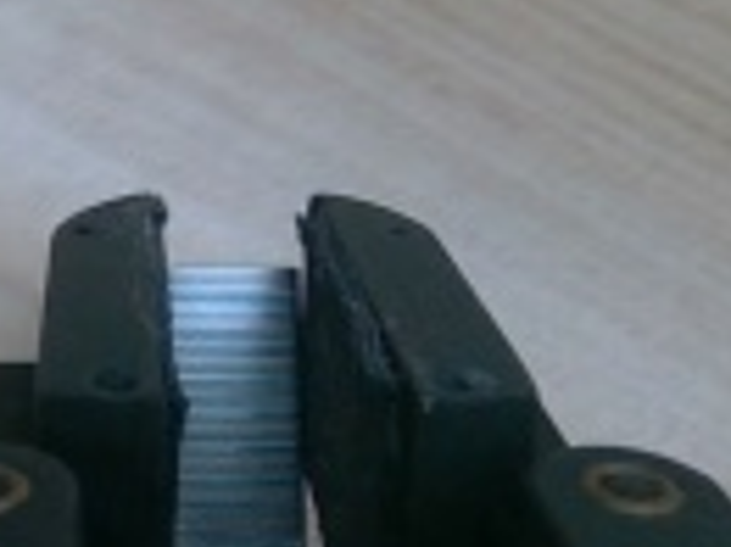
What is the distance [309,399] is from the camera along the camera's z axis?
0.317ft

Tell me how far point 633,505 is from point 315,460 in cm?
2.8

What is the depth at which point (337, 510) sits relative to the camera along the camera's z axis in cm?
8.9

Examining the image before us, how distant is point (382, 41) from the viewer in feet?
0.46

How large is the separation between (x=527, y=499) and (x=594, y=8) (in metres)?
0.09

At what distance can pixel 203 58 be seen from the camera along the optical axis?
0.443 feet

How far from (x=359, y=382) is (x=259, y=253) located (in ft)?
0.17

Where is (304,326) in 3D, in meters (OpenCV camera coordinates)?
(-0.005, 0.004, 0.098)

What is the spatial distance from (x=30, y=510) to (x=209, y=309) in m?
0.03

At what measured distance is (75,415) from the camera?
0.07 metres

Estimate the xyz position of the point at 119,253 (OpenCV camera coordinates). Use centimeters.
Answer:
(-1.9, -0.1, 9.0)

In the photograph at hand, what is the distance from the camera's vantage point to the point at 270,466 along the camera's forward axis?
3.81 inches

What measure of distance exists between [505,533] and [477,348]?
12mm

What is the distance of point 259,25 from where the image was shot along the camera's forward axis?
0.450ft

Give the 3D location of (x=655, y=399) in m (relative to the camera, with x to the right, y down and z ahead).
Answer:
(0.031, 0.014, 0.143)

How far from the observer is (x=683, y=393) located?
0.14m

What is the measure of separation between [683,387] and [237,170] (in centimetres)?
5.5

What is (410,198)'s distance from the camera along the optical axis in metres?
0.14
